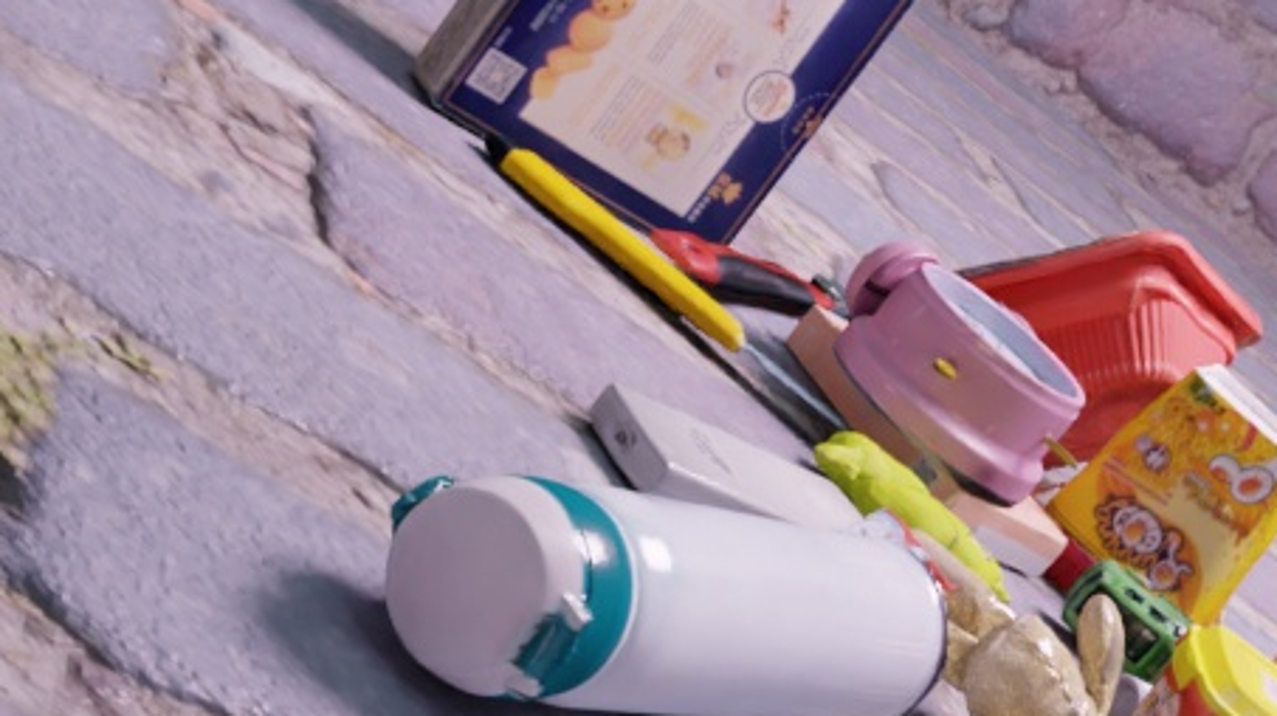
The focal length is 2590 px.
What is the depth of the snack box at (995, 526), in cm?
125.4
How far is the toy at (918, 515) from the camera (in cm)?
110.8
